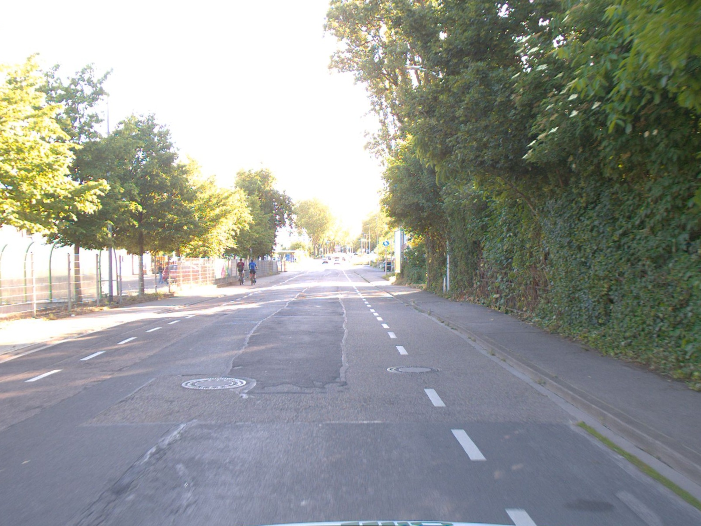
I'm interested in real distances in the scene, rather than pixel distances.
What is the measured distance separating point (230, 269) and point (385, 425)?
1836 inches

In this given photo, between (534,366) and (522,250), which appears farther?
(522,250)

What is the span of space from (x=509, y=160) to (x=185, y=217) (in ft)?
70.1

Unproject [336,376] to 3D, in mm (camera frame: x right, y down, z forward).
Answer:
(-179, 1370, 9000)

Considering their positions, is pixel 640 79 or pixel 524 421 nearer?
pixel 524 421

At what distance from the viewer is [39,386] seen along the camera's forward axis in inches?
345

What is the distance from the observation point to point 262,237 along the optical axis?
65.2m

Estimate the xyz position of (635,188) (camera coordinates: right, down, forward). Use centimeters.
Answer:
(419, -104, 1034)

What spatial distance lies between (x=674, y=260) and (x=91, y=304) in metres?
19.3

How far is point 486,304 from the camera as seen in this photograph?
67.2ft

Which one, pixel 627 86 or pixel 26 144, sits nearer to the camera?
pixel 627 86

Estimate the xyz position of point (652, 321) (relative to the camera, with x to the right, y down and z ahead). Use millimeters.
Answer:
(4212, 774, 9810)

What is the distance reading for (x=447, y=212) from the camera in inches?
981

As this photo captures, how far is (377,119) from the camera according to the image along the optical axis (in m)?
49.6

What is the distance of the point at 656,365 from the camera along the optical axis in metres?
9.08

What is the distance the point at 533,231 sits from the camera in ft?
51.4

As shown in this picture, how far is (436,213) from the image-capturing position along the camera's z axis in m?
26.2

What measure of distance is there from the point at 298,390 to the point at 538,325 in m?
7.47

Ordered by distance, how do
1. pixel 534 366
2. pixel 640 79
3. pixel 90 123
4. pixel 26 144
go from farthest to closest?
pixel 90 123 → pixel 26 144 → pixel 534 366 → pixel 640 79

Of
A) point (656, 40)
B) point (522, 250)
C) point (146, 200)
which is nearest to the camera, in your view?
point (656, 40)

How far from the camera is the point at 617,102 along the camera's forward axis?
8.61 m

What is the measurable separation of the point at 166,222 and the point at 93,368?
801 inches

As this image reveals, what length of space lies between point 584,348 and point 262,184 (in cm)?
7120
